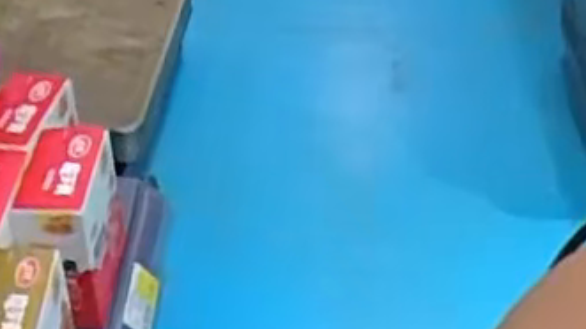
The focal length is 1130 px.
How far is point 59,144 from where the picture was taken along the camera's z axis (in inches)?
41.06

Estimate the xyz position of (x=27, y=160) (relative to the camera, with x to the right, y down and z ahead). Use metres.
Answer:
(-0.250, -0.004, 1.054)

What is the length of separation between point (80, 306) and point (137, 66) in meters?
0.569

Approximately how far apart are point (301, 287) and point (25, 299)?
2.686 ft

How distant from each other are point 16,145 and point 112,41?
0.565 meters

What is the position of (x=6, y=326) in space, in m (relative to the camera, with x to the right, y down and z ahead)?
(-0.221, 0.125, 0.864)

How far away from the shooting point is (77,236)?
984mm

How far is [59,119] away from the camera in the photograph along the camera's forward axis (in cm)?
110.5

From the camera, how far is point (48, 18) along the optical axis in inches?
67.29

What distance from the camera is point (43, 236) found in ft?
3.195

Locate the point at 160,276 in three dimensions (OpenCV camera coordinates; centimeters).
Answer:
(-13.8, 11.7, 117.4)

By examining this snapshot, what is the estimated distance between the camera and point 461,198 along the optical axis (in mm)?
1741

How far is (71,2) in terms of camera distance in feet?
5.750

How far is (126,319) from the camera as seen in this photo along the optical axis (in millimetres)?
1082

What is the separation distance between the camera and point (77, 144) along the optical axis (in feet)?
3.444
